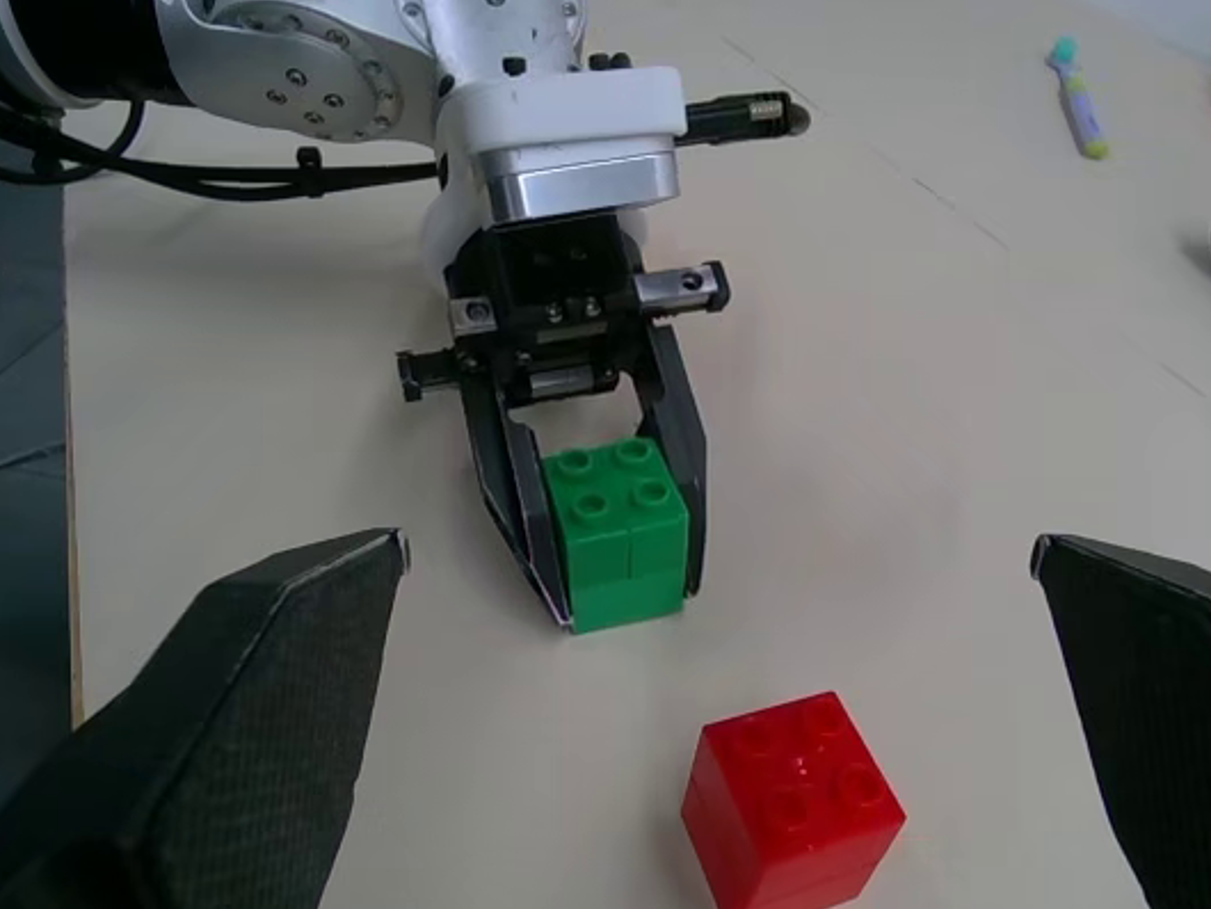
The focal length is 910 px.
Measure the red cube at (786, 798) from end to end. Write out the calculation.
Physical size ≈ 4.4 cm
Endpoints: (756, 714), (827, 907)
Apparent size = √((827 − 756)² + (907 − 714)²) = 206 px
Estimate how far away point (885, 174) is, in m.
0.470
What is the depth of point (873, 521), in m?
0.279
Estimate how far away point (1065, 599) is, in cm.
9.6
